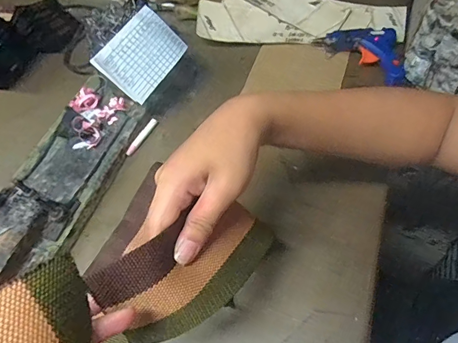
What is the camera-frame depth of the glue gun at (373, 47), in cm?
53.7
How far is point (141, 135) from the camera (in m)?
0.48
